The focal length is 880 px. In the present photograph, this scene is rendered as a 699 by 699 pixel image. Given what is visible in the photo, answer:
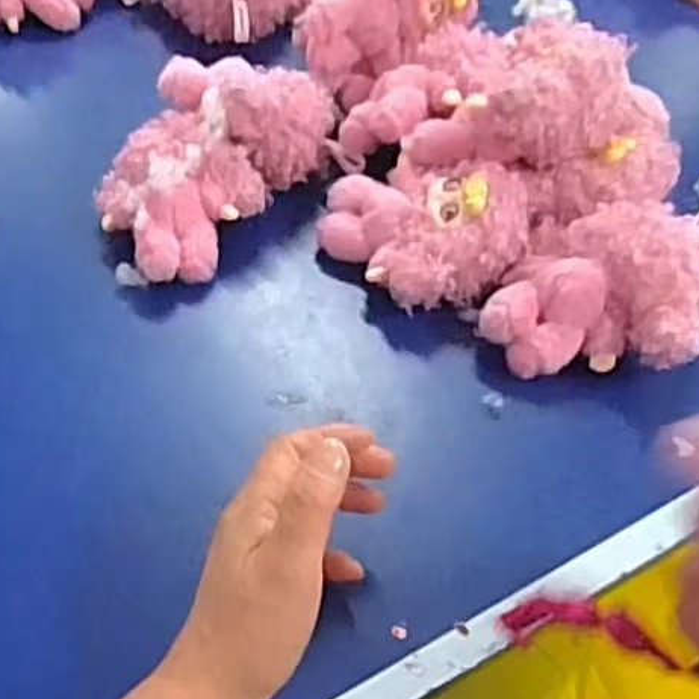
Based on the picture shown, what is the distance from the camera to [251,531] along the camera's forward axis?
0.373 meters

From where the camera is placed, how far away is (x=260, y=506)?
38.3cm

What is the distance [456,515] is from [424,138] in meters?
0.248

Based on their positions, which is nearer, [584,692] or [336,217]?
[336,217]

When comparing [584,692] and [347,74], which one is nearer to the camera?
[347,74]

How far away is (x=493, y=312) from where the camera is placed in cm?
54.8

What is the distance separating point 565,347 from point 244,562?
264 millimetres

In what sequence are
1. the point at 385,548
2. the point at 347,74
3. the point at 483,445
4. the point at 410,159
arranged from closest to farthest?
the point at 385,548 → the point at 483,445 → the point at 410,159 → the point at 347,74

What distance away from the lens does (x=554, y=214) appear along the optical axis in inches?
23.53

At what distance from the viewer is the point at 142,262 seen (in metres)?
0.567

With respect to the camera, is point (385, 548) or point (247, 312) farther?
point (247, 312)

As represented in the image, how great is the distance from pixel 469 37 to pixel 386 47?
0.199ft

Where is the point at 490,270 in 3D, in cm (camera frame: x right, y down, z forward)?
(8.0, -4.5, 56.5)

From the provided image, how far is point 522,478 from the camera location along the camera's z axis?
513 mm

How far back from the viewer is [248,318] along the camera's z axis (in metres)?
0.568

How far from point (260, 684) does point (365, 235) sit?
32.5 centimetres

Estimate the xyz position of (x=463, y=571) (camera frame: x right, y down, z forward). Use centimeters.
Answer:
(5.7, 11.7, 47.1)

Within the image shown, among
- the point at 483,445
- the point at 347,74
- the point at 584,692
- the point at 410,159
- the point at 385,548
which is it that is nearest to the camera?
the point at 385,548

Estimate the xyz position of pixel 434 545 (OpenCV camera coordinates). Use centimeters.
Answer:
(4.3, 10.6, 48.0)

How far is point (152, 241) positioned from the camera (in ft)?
1.849

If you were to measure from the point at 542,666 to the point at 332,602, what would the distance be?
0.630m

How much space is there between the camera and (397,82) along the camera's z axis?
0.635 m

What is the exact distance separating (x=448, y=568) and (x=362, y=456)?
0.085 metres
